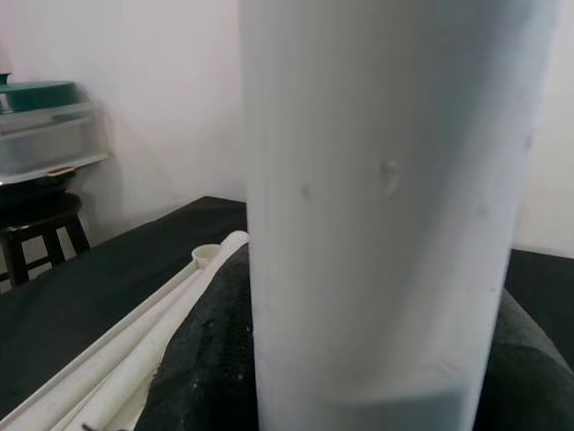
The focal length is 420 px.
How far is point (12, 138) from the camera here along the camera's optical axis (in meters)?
0.866

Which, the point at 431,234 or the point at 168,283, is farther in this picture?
the point at 168,283

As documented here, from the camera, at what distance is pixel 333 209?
62 millimetres

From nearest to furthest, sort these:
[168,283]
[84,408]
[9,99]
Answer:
1. [84,408]
2. [168,283]
3. [9,99]

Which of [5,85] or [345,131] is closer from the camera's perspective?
[345,131]

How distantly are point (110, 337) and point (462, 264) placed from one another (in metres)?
0.523

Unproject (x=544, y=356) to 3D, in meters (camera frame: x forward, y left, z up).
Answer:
(0.066, -0.042, -0.023)

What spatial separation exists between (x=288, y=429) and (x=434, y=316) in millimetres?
29

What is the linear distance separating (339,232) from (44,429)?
44.1 centimetres

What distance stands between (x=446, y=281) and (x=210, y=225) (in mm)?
766

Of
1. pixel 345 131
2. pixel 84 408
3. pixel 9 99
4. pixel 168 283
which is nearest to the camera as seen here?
pixel 345 131

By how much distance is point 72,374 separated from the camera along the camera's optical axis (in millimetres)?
455

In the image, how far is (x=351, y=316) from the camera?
0.217ft

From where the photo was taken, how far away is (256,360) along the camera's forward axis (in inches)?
2.64

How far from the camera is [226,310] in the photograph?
70mm

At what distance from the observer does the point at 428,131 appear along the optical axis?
0.056 meters

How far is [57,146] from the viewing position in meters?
0.948

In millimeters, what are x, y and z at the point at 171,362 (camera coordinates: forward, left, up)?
(65, 17, -22)

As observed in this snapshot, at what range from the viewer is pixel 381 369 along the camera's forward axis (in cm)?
6.7

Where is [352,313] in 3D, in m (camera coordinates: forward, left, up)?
(0.066, -0.010, -0.015)

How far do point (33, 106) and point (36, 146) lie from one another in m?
0.084

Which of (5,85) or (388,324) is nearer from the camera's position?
(388,324)

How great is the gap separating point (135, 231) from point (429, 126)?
0.812 metres
